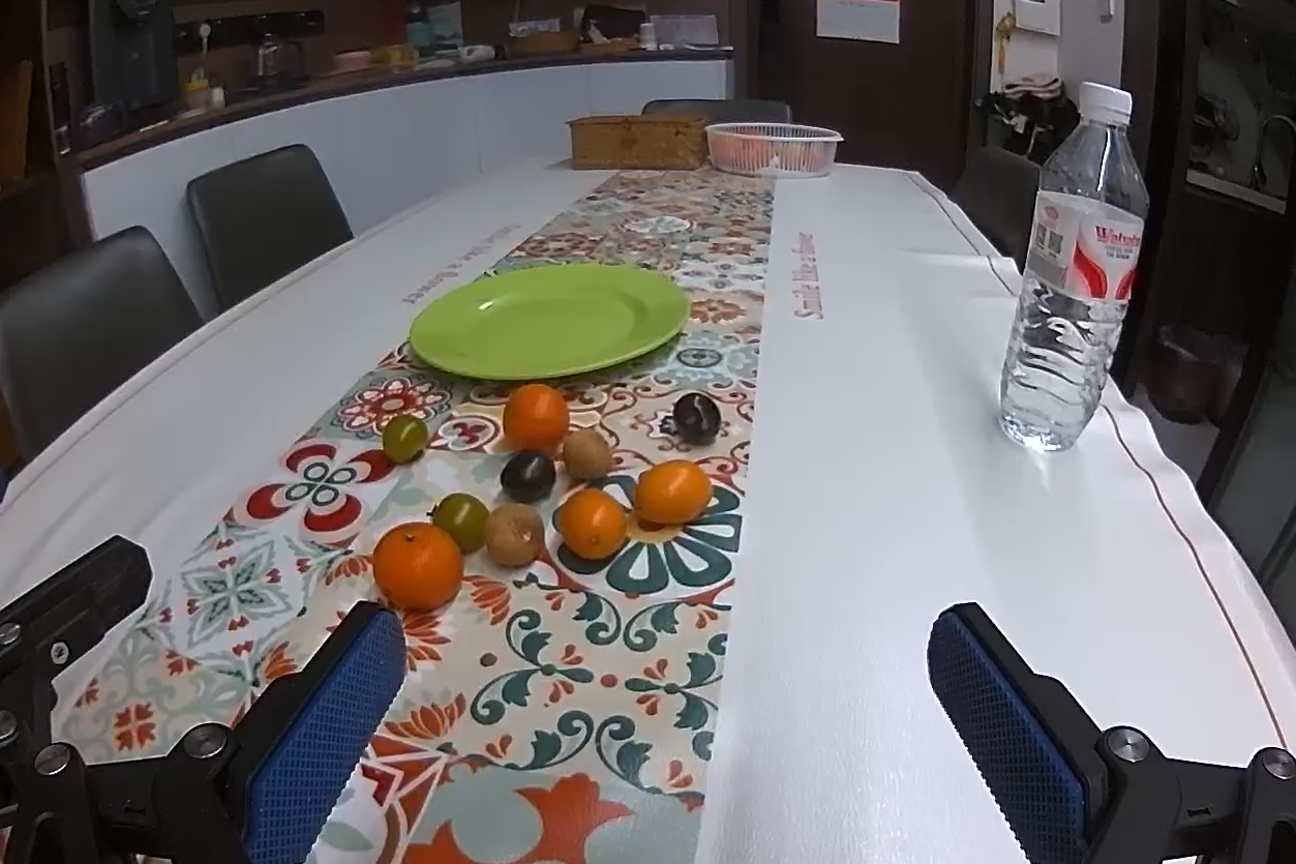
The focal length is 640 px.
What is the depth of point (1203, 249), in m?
1.51
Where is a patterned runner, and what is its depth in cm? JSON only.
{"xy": [500, 863], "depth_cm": 16.3}
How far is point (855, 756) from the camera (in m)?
0.20
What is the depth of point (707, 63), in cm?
188.3
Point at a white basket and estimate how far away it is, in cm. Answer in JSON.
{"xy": [741, 149], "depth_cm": 109.0}
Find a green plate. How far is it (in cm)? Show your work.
Location: (545, 322)
Edge pixels: (411, 345), (686, 297)
Size in pixels = sqrt((686 - 411)^2 + (345 - 297)^2) = 279 px
Actual size: about 21.8 cm
Distance from the camera = focal length * actual size / size in pixels = 640 * 21.8 / 279 = 50.0 cm
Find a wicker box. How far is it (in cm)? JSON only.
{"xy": [603, 140], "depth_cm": 114.8}
